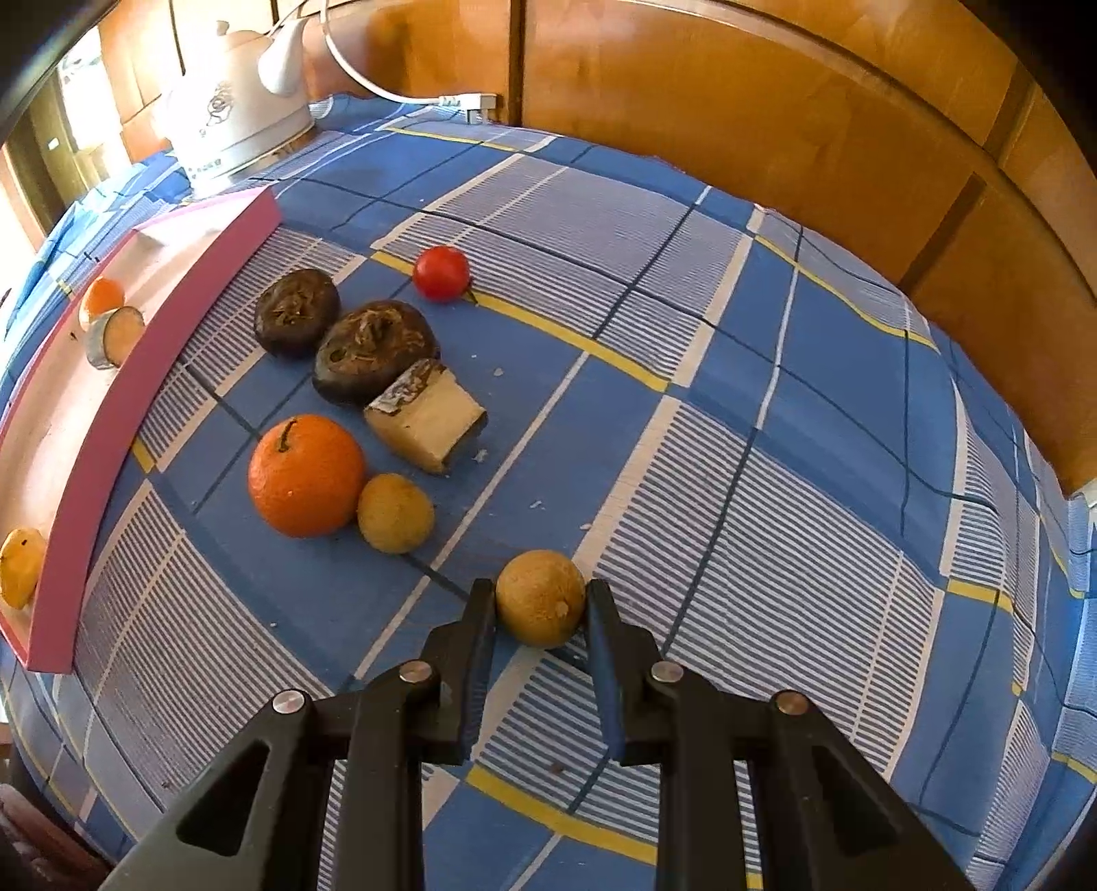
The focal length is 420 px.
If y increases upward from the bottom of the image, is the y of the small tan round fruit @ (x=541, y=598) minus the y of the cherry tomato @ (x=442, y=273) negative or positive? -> negative
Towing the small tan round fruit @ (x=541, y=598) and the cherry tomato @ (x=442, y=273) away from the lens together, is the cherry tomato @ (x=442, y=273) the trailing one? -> no
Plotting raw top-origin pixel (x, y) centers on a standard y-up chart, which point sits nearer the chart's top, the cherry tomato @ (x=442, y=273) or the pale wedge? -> the pale wedge
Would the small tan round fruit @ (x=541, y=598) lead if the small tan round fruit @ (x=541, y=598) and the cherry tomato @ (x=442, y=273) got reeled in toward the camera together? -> yes
